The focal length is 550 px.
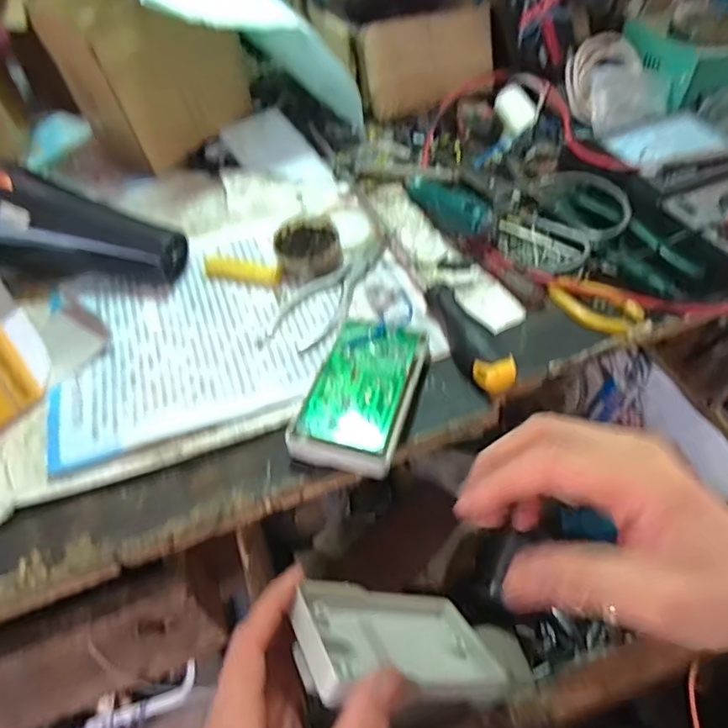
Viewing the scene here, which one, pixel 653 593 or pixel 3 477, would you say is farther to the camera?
pixel 3 477

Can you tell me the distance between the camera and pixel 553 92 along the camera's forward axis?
0.557 metres

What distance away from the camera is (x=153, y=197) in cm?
53.7

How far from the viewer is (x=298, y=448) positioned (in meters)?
0.333

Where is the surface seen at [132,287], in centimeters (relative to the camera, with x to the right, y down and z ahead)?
(-19.1, -6.3, 45.5)

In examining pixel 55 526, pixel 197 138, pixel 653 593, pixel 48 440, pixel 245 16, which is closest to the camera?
pixel 653 593

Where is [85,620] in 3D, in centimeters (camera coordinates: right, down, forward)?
(-18.0, 16.5, 35.6)

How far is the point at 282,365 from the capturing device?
393 millimetres

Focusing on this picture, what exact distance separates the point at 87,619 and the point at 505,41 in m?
0.644

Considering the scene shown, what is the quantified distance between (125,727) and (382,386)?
0.636 metres

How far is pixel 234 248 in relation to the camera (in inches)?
19.06

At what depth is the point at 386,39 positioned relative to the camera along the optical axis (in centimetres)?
53.8

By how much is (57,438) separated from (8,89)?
0.447 metres

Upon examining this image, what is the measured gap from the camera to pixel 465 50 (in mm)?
562

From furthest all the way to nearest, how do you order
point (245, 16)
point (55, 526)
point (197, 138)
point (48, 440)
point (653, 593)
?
point (197, 138)
point (245, 16)
point (48, 440)
point (55, 526)
point (653, 593)

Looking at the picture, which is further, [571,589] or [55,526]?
[55,526]

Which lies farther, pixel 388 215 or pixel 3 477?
pixel 388 215

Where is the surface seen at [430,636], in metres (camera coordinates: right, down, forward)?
(0.041, 0.165, 0.334)

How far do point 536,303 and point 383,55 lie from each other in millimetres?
307

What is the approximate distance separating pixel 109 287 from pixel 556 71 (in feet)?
1.632

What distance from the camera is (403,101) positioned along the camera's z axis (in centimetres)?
56.8

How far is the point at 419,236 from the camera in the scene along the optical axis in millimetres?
483

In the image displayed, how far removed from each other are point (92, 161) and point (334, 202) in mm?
282
